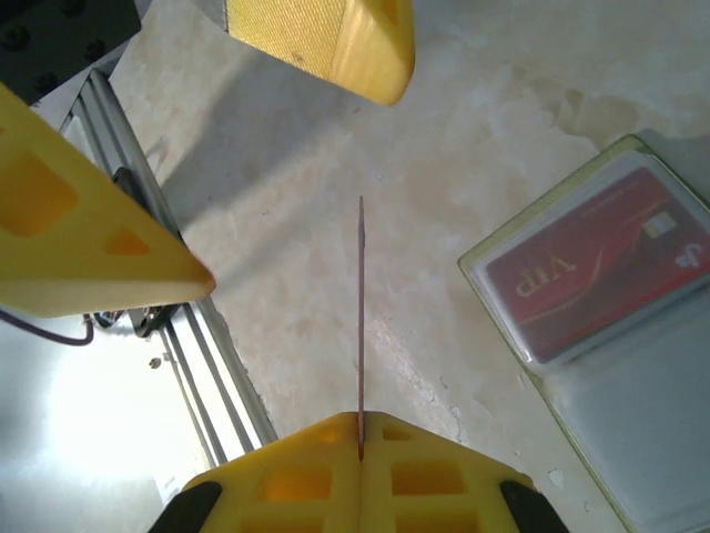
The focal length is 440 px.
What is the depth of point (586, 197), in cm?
20.7
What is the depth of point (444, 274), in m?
0.25
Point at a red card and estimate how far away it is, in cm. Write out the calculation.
Position in the image: (629, 247)
Endpoints: (573, 210), (629, 312)
Size in the image = √((629 - 573)² + (312 - 210)²) = 116 px
Physical size ≈ 5.3 cm
Distance = focal length · physical size / size in the image = 440 · 5.3 / 116 = 20.1 cm
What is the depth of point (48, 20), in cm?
10.9
